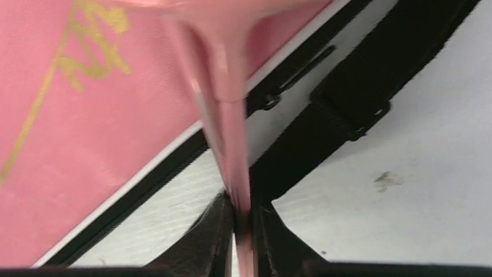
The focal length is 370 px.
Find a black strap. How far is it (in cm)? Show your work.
Location: (350, 98)
Endpoints: (355, 48), (400, 88)
Span in pixels = √((400 − 355)² + (88 − 48)²) = 60 px
Real span ≈ 1.9 cm
Depth = focal length × real span / span in pixels = 370 × 1.9 / 60 = 11.7 cm
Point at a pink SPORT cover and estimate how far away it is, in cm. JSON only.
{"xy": [43, 95], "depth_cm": 13.0}
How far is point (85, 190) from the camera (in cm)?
15.6
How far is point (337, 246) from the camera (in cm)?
17.8
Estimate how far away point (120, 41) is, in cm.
11.9
